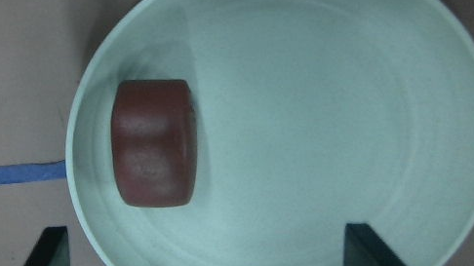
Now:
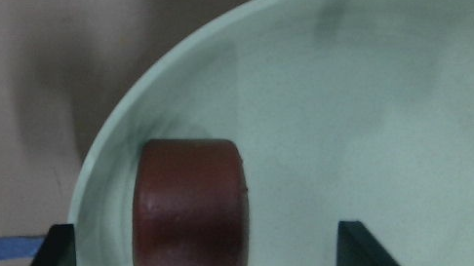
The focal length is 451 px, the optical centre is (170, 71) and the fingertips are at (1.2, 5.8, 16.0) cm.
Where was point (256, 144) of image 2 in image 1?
[206, 85]
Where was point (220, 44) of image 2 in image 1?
[172, 7]
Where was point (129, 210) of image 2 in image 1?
[109, 131]
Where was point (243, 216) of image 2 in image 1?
[189, 130]
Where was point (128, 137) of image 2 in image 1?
[107, 80]
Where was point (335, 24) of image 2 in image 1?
out of view
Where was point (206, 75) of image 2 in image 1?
[163, 32]
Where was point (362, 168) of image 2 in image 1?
[289, 103]
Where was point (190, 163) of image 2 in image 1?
[150, 93]
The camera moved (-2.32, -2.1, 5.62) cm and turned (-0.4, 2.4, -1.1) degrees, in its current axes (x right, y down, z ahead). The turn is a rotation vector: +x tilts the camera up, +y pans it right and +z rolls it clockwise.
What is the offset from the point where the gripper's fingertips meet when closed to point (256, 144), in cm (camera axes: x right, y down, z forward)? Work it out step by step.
Match in image 1: (206, 85)
Lens distortion: small
Without the rotation = (206, 85) rotated by (0.4, -2.4, 1.1) degrees = (187, 82)
Shift in x = 187 - 256 = -69 px
Pixels from centre = 187 - 170 = 17 px
Depth = (focal length * move right - pixels from centre * move ahead) / shift = (451 * (-2.32) - 17 * 5.62) / (-69) = (-1046.32 - 95.54) / (-69) = -1141.86 / (-69) = 16.5 cm
Right of the camera = (x - centre x) * depth / focal length = (256 - 170) * 16.5 / 451 = 3.1 cm
Down from the camera = (y - centre y) * depth / focal length = (144 - 71) * 16.5 / 451 = 2.7 cm
From the fingertips = (right, down, depth) - fingertips = (3.1, 2.7, 16.5) - (1.2, 5.8, 16.0) = (1.9, -3.1, 0.5) cm
Between the fingers? no
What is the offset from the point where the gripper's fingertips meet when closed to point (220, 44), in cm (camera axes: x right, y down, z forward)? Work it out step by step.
Match in image 1: (172, 7)
Lens distortion: small
Without the rotation = (172, 7) rotated by (0.4, -2.4, 1.1) degrees = (154, 4)
Shift in x = 154 - 220 = -66 px
Pixels from centre = 154 - 170 = -16 px
Depth = (focal length * move right - pixels from centre * move ahead) / shift = (451 * (-2.32) - (-16) * 5.62) / (-66) = (-1046.32 - (-89.92)) / (-66) = -956.4 / (-66) = 14.5 cm
Right of the camera = (x - centre x) * depth / focal length = (220 - 170) * 14.5 / 451 = 1.6 cm
Down from the camera = (y - centre y) * depth / focal length = (44 - 71) * 14.5 / 451 = -0.9 cm
From the fingertips = (right, down, depth) - fingertips = (1.6, -0.9, 14.5) - (1.2, 5.8, 16.0) = (0.4, -6.7, -1.5) cm
Between the fingers? no
